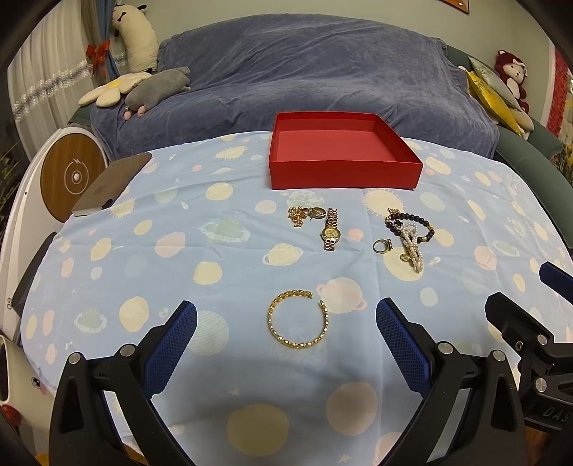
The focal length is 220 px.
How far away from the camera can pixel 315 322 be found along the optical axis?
0.198 m

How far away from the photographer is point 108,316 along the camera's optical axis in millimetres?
198

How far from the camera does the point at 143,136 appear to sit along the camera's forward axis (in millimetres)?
832

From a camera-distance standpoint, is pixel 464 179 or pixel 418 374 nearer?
pixel 418 374

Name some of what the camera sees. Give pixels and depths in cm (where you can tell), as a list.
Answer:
- small gold chain [297, 214]
- dark bead bracelet [411, 222]
- gold watch [330, 229]: 27.0 cm
- white round appliance [68, 176]
- ring [380, 247]
- light blue planet-print cloth [178, 251]: 26.1 cm

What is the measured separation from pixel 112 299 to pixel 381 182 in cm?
42.0

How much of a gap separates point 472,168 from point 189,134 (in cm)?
105.3

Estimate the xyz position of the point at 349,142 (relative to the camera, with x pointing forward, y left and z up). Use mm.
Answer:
(433, -132, 213)

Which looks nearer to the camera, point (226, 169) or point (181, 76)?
point (226, 169)

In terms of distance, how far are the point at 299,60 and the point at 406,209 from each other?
114.2 centimetres

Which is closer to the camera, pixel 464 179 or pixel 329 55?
pixel 464 179

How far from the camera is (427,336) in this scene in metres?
0.072

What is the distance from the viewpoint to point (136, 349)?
0.206 feet

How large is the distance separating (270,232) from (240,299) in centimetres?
9.6

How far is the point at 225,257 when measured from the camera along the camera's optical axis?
252 millimetres

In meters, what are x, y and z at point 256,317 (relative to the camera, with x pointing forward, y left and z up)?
(0.203, 0.030, -0.074)

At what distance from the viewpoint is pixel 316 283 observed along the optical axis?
22.6 centimetres

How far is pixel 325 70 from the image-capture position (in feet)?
3.072
